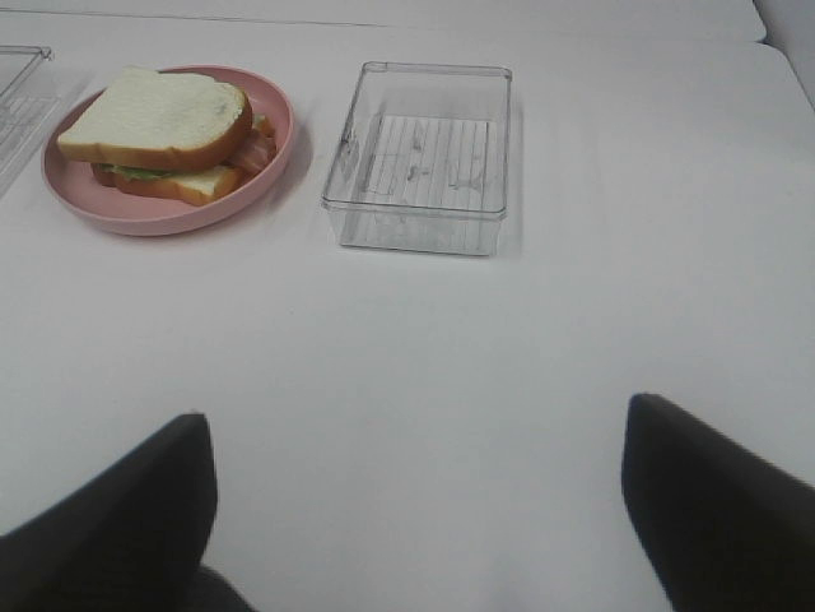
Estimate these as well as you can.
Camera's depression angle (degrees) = 52 degrees
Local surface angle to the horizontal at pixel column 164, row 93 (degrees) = 1 degree
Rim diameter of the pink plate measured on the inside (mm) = 196 millimetres
